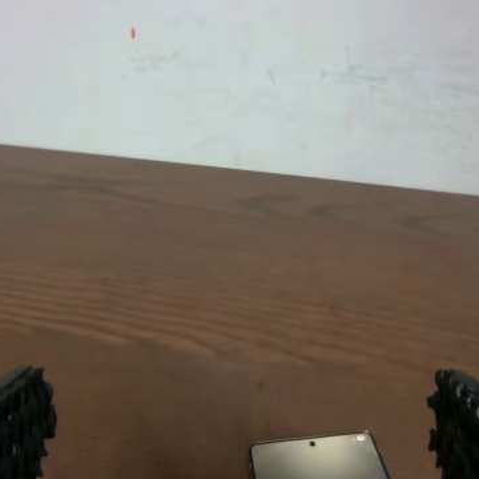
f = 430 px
1. Is the phone at (342,457) positioned less than 26 centimetres from the arm's fingertips?
Yep.
